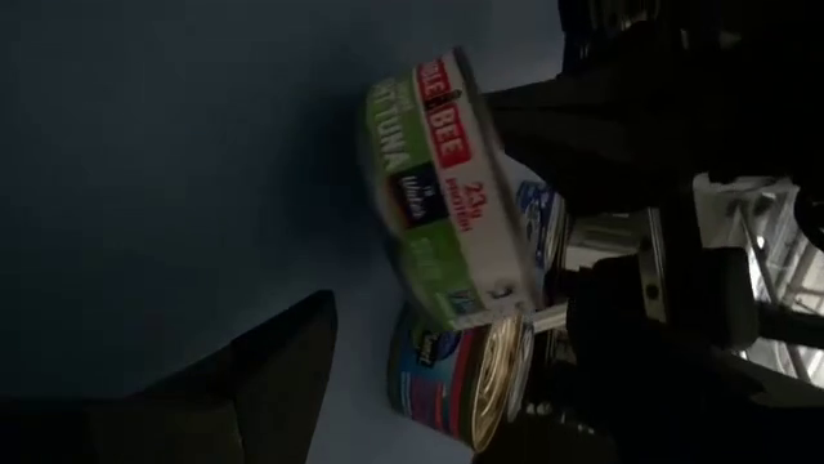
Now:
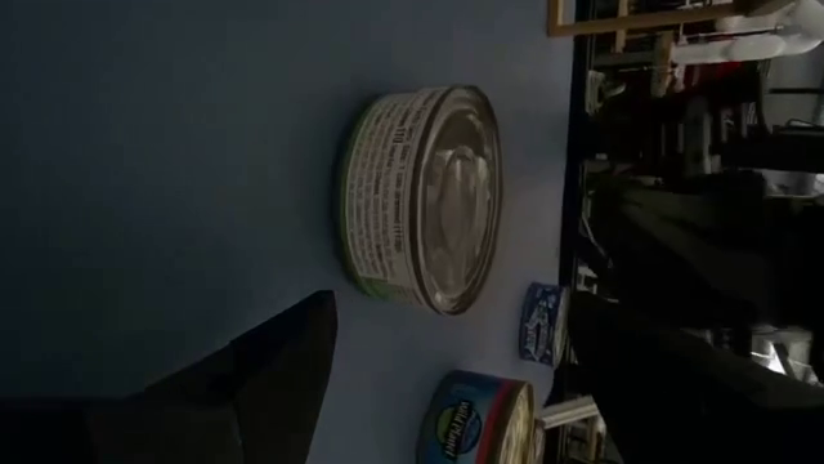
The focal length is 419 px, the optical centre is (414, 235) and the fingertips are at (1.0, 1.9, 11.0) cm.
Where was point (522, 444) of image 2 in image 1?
[508, 345]
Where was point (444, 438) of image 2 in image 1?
[419, 344]
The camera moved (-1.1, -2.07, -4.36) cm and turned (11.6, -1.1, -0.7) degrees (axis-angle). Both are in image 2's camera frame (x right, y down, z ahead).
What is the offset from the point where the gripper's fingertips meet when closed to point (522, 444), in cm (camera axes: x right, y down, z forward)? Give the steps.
In image 1: (508, 345)
Lens distortion: small
Corrected for the turn = (508, 345) rotated by (-11.6, 1.1, 0.7) degrees = (522, 444)
Shift in x = 522 - 522 = 0 px, too small to triangulate
Depth ≈ 24.1 cm
Right of the camera = (x - centre x) · depth / focal length = (522 - 414) · 24.1 / 419 = 6.2 cm
Down from the camera = (y - centre y) · depth / focal length = (444 - 235) · 24.1 / 419 = 12.0 cm
Offset = (right, down, depth) - fingertips = (6.2, 12.0, 24.1) - (1.0, 1.9, 11.0) = (5.2, 10.1, 13.1) cm
Between the fingers? no
